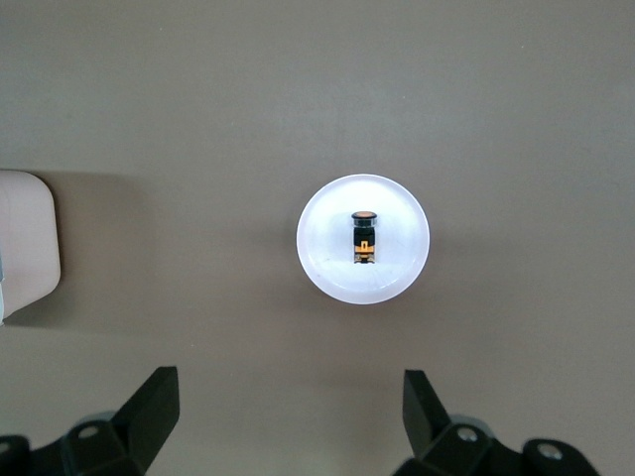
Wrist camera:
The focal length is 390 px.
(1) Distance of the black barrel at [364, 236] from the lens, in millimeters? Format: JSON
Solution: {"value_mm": 518}
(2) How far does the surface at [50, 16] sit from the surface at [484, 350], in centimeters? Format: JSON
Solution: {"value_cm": 80.0}
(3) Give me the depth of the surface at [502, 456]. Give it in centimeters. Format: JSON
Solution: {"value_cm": 10.2}
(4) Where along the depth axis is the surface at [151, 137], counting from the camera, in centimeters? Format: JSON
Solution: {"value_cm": 56.4}
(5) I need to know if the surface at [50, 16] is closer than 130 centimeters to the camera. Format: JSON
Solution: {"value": true}
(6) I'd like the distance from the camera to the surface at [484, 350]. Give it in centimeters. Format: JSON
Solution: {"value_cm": 56.8}
